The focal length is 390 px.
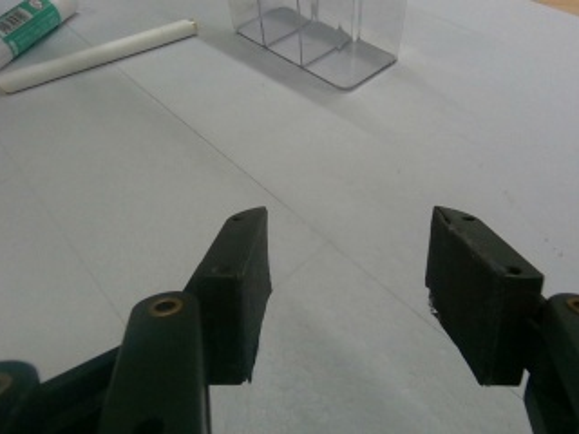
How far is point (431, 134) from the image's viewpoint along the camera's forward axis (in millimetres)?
231

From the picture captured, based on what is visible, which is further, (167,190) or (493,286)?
(167,190)

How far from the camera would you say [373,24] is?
24.1 centimetres

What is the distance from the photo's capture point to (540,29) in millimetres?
295

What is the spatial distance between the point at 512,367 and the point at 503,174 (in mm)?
164

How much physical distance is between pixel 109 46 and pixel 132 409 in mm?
312

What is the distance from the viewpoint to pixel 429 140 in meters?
0.228

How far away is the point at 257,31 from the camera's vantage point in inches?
11.73

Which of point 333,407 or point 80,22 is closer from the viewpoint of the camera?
point 333,407

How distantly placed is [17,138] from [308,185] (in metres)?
0.189

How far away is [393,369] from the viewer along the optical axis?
151 millimetres

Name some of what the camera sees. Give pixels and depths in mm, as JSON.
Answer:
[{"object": "white stick", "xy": [98, 56], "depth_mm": 297}, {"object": "glue stick", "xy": [20, 28], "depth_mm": 311}]

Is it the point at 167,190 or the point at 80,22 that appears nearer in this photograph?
the point at 167,190

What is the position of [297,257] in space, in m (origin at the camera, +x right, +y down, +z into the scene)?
(0.004, 0.019, 0.186)

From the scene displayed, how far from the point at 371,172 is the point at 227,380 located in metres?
0.160

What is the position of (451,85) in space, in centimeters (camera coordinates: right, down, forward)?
(11.0, -8.9, 25.9)

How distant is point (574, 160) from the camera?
0.210 metres

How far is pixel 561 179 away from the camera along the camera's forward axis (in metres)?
0.202
